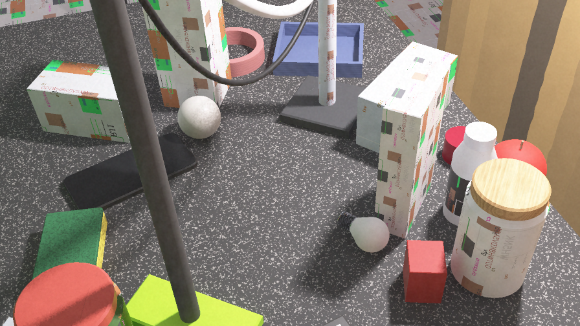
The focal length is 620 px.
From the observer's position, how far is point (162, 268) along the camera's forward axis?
644 millimetres

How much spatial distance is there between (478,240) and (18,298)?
0.392m

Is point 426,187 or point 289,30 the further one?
point 289,30

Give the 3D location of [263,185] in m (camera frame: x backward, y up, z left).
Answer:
(-0.726, -0.027, 0.031)

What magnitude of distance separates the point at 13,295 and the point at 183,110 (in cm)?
28.1

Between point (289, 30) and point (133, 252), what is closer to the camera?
point (133, 252)

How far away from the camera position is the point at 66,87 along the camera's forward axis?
30.13 inches

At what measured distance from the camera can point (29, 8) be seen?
229.0 centimetres

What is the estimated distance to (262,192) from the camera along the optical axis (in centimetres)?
71.9

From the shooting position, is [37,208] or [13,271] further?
[37,208]

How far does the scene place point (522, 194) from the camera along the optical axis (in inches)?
20.81

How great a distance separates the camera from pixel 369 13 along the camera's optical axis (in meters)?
1.002

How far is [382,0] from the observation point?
2233mm

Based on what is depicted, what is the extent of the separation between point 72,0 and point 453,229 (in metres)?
2.044

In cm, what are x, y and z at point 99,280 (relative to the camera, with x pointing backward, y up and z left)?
(-51.2, -9.6, 15.7)

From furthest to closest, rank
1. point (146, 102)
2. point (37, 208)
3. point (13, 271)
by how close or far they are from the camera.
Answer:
point (37, 208)
point (13, 271)
point (146, 102)

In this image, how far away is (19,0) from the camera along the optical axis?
2.340 m

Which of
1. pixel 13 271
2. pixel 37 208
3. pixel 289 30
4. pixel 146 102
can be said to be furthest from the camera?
pixel 289 30

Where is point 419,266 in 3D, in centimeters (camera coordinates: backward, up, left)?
(-57.5, -9.5, -11.9)

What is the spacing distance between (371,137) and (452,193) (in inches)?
5.39

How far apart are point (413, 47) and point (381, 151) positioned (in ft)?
0.814

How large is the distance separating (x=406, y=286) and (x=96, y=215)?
0.332 m

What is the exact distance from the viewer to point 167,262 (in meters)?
0.518
